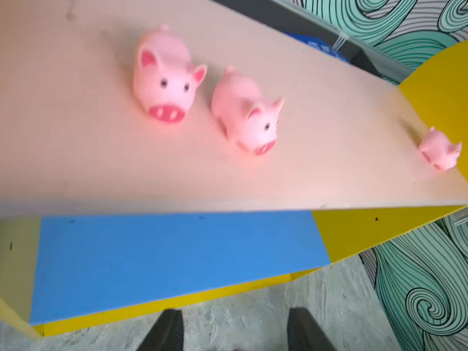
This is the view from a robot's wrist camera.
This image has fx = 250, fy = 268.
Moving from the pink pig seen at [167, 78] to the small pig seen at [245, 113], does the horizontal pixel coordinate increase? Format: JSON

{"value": "yes"}

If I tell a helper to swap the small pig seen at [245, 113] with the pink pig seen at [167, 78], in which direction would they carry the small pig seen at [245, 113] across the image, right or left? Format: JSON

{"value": "left"}

